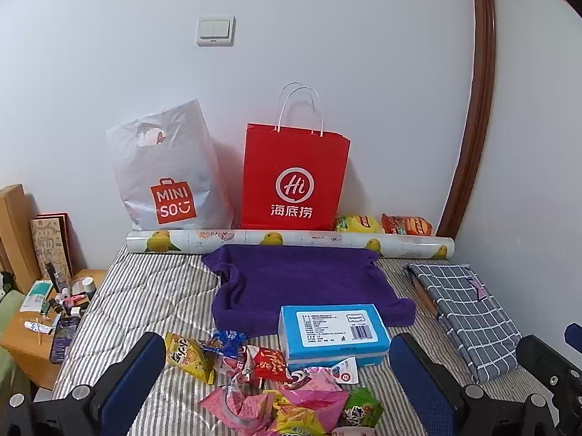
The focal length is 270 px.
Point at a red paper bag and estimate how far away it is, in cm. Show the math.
Position in the image: (293, 177)
Edge pixels: (243, 172), (344, 176)
Size in pixels = √((344 − 243)² + (176 − 172)²) = 101 px
True size ≈ 22.6 cm
Distance from the camera = focal length × true size ÷ size in pixels = 270 × 22.6 ÷ 101 = 60.4 cm
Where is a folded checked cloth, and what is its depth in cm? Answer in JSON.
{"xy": [463, 317], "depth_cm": 45.5}
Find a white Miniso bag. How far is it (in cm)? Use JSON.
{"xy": [169, 172], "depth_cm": 49.2}
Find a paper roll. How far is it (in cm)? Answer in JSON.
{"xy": [292, 241], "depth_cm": 59.3}
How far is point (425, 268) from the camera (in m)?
0.58
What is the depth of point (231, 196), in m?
0.70
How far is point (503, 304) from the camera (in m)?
0.58
